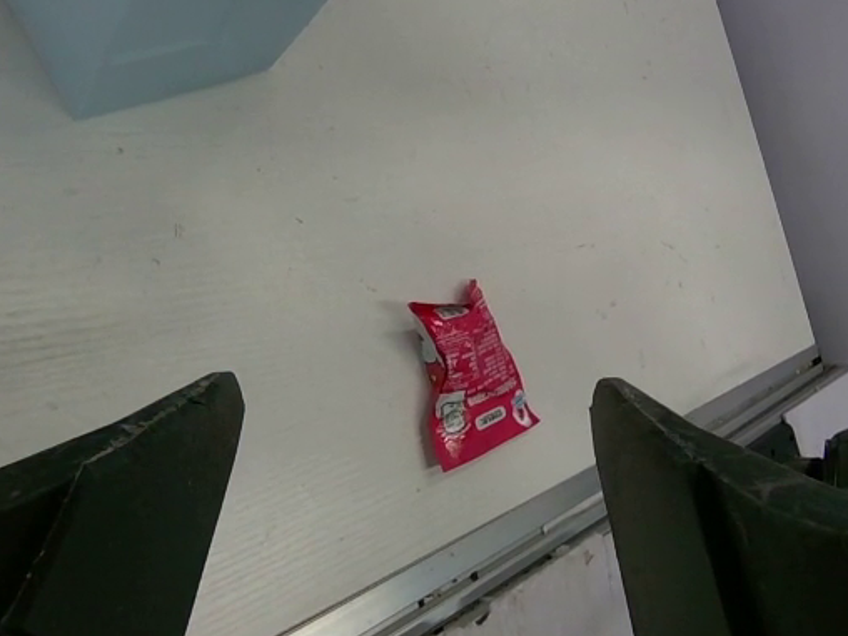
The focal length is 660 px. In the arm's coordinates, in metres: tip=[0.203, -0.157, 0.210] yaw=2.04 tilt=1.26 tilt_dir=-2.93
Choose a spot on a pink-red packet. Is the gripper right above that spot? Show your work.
Pink-red packet: pixel (479, 409)
Spot straight below the gripper: (161, 446)
Error right in the picture ~ 0.181 m
Error up in the picture ~ 0.033 m
Picture right, in the arm's axes = (cos(yaw), sin(yaw)) = (cos(2.04), sin(2.04)) = (-0.452, 0.892)
Picture up, in the arm's axes = (-sin(yaw), cos(yaw)) = (-0.892, -0.452)
Move = error right * picture right + error up * picture up = 0.181 * (-0.452, 0.892) + 0.033 * (-0.892, -0.452) = (-0.111, 0.147) m
Target = tip + move = (0.203, -0.157) + (-0.111, 0.147) = (0.092, -0.010) m
Length of the move = sqrt((-0.111)**2 + 0.147**2) = 0.184 m
Lined up (within 0.02 m)? 0.184 >= 0.02, so no
